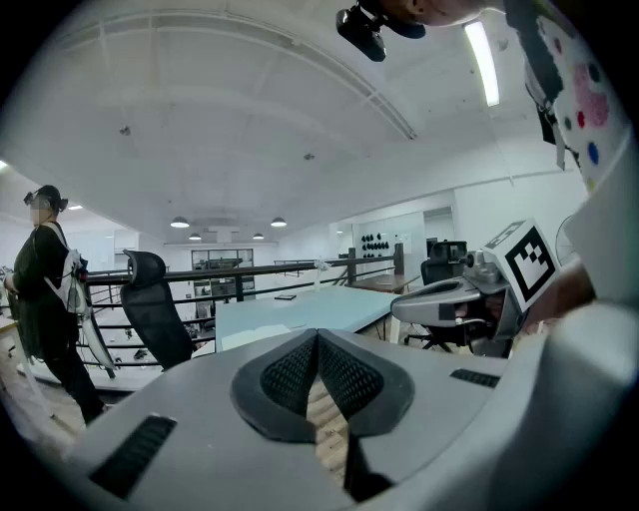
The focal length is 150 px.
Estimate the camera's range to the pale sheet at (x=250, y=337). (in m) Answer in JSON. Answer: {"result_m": 0.55}
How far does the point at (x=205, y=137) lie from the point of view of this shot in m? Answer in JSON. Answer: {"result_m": 2.11}
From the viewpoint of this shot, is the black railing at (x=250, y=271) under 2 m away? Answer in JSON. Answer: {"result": true}
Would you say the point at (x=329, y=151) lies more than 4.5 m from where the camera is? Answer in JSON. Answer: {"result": false}
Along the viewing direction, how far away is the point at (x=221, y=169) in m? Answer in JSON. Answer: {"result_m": 3.08}
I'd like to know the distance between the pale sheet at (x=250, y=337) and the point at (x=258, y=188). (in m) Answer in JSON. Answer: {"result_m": 4.56}
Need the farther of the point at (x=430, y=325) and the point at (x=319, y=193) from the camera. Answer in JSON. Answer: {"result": "point at (x=319, y=193)"}
